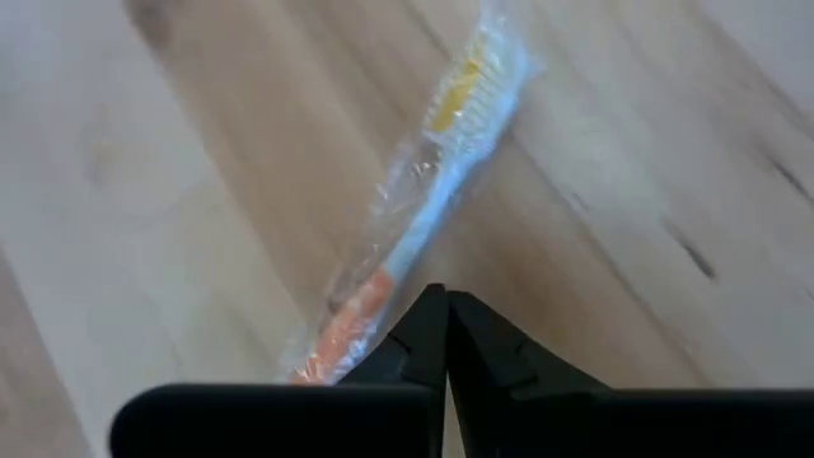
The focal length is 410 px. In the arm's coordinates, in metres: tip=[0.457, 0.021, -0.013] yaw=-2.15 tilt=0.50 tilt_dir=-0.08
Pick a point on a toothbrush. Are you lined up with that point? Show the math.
Toothbrush: pixel (413, 223)
Going straight down, the gripper lands at: (446, 300)
Offset right in the image ≈ -0.009 m
Offset up in the image ≈ 0.021 m
Image right, in the arm's axes = (cos(yaw), sin(yaw)) = (cos(-2.15), sin(-2.15)) = (-0.547, -0.837)
Image up, in the arm's axes = (-sin(yaw), cos(yaw)) = (0.837, -0.547)
Move = offset right × image right + offset up × image up = -0.009 × (-0.547, -0.837) + 0.021 × (0.837, -0.547) = (0.022, -0.004) m
Goal = tip + move = (0.457, 0.021) + (0.022, -0.004) = (0.479, 0.017) m
Distance to move = √(0.022² + (-0.004)²) = 0.022 m
Lined up (within 0.02 m)? 0.022 ≥ 0.02, so no
